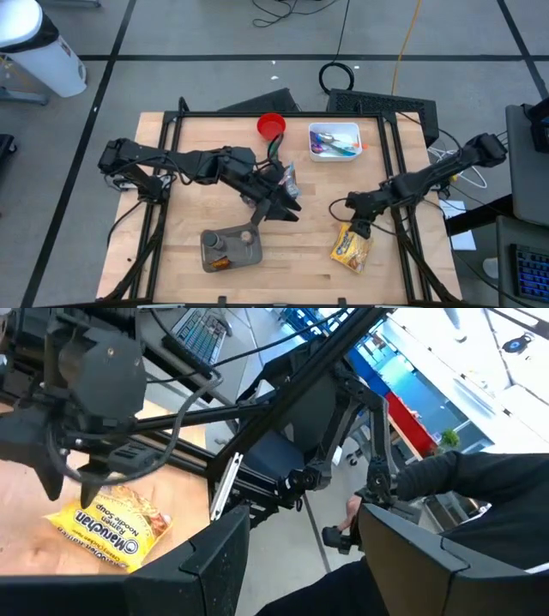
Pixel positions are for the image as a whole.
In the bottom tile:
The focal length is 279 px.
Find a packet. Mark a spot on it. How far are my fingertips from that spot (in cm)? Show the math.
Where the fingertips would meet: at (302, 513), depth: about 11.0 cm
Packet: at (102, 532), depth: about 37.6 cm
Forward = object depth - fingertip depth = 37.6 - 11.0 = 26.6 cm
Right of the fingertips: about -24.8 cm
Down from the fingertips: about 7.4 cm
Straight-line distance = sqrt(forward^2 + right^2 + down^2) = sqrt(26.6^2 + (-24.8)^2 + 7.4^2) = 37.1 cm
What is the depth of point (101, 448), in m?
0.320
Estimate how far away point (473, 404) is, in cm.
463.0
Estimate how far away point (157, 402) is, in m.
0.680
